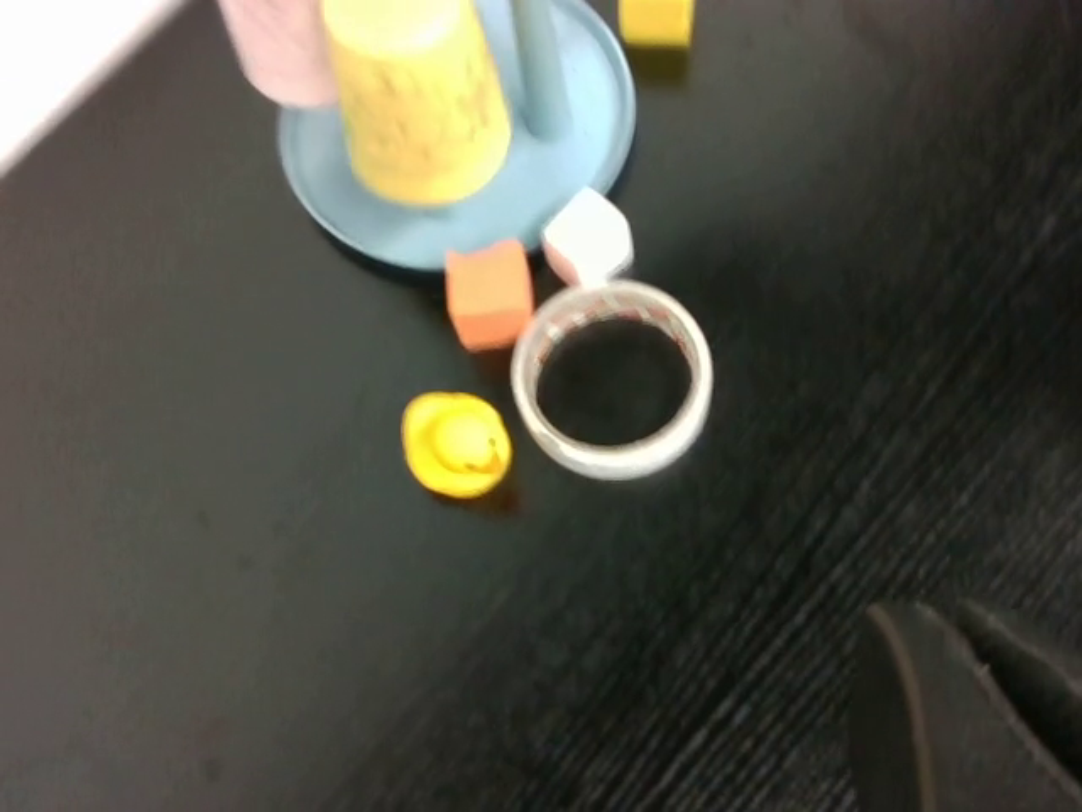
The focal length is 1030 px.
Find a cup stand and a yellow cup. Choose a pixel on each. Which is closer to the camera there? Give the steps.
Cup stand: pixel (408, 237), depth ≈ 58.8 cm
Yellow cup: pixel (426, 117), depth ≈ 47.8 cm
Comparison: 47.8 < 58.8
Closer to the camera: yellow cup
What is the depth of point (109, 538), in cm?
53.1
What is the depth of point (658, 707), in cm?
46.5
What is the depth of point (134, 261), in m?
0.60
